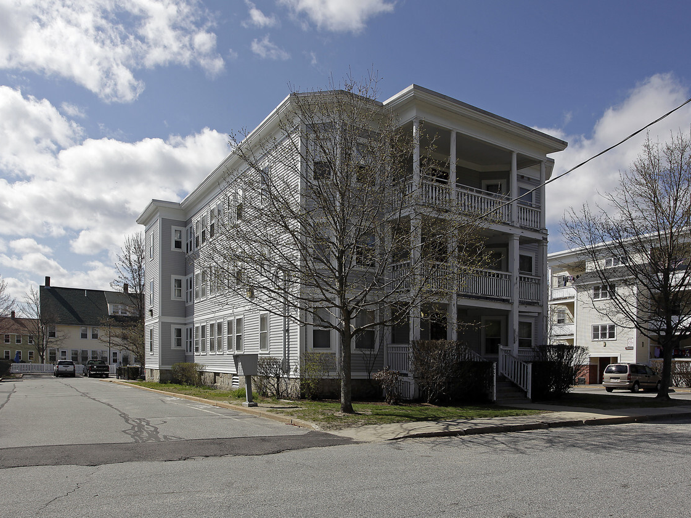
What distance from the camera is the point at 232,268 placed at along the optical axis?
15.5 metres

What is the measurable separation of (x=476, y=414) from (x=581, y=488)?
8.20 meters

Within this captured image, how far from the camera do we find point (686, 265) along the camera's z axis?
21945 mm

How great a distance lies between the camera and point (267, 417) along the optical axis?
14.7 metres

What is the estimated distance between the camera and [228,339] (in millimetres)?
26594

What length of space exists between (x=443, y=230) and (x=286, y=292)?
4.75 meters

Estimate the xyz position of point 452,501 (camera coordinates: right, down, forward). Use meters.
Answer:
(1.20, 2.72, 6.23)

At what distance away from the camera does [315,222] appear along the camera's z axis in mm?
14638

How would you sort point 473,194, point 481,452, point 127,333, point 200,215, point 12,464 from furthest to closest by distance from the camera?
point 127,333, point 200,215, point 473,194, point 481,452, point 12,464

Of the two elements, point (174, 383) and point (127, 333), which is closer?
point (174, 383)

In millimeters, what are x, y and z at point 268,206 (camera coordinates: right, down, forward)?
(-2066, -1422, 14853)

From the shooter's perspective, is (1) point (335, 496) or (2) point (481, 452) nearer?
(1) point (335, 496)

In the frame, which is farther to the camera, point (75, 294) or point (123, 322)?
point (75, 294)

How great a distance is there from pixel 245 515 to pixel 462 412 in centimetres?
1089

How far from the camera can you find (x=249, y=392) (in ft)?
55.7

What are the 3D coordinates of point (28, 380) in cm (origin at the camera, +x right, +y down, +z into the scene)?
(-2269, 872, 3956)

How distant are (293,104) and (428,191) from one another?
5.32 m

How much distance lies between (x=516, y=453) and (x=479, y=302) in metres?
10.7

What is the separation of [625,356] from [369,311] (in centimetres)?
2843

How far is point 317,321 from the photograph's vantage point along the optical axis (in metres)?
19.1

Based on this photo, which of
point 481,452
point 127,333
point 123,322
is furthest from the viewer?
point 123,322

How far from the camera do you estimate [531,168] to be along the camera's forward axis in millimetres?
25289

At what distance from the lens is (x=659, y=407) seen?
18953 mm
